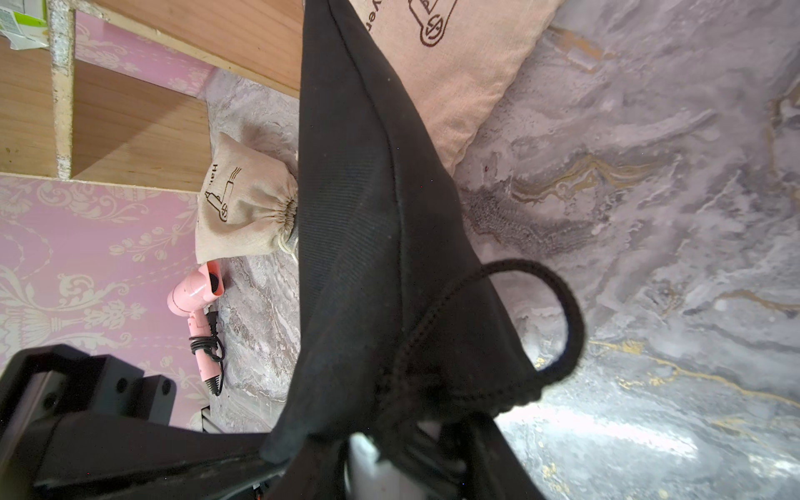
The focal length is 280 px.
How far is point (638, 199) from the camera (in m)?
0.161
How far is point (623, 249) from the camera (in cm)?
16.6
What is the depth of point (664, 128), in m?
0.153
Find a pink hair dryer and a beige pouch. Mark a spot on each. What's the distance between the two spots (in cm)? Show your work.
Pink hair dryer: at (201, 288), depth ≈ 53.2 cm
Beige pouch: at (248, 193), depth ≈ 35.2 cm
Difference across the image ≈ 23.2 cm
Depth difference = 53.2 − 35.2 = 18.0 cm
Total distance = √(difference across the image² + depth difference²) = √(23.2² + 18.0²) = 29.4 cm
